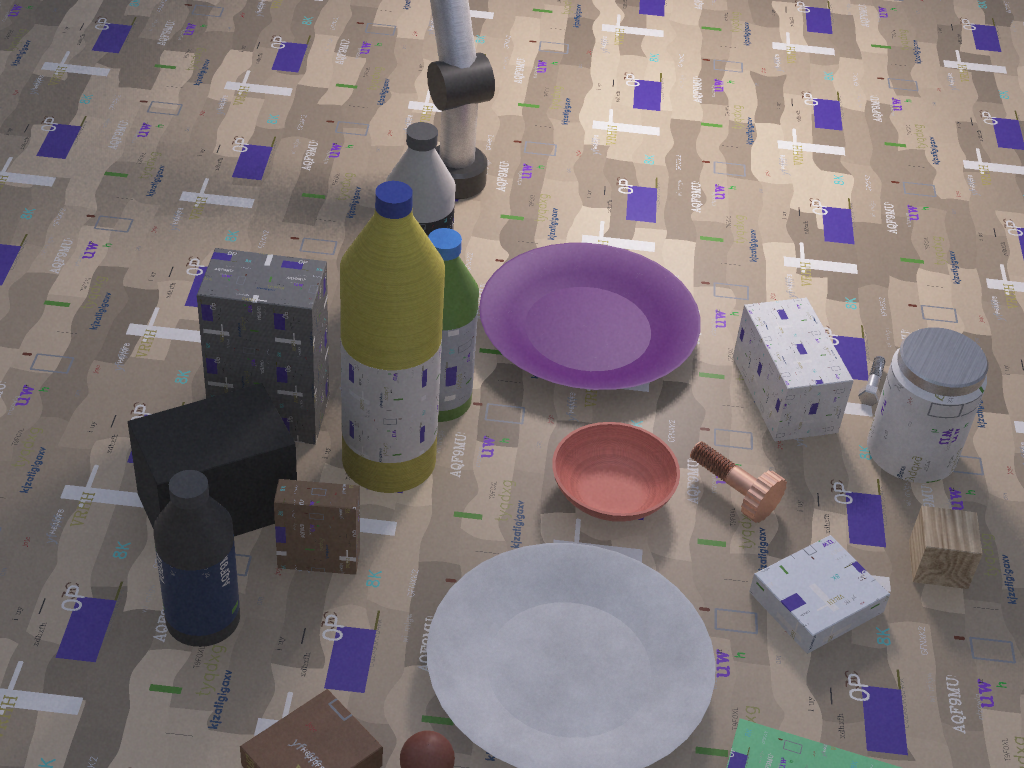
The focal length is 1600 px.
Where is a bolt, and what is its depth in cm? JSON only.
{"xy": [873, 381], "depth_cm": 159.7}
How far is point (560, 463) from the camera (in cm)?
147.7
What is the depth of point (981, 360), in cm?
145.7
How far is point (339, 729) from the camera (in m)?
1.248
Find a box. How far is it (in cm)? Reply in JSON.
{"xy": [314, 739], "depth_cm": 124.0}
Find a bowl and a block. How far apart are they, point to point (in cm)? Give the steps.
Bowl: pixel (615, 471), depth: about 150.0 cm
Block: pixel (945, 547), depth: about 139.7 cm
Difference in the image plane: about 28.9 cm
Depth difference = 150.0 - 139.7 = 10.3 cm
Total distance = sqrt(difference in the image plane^2 + depth difference^2) = sqrt(28.9^2 + 10.3^2) = 30.7 cm
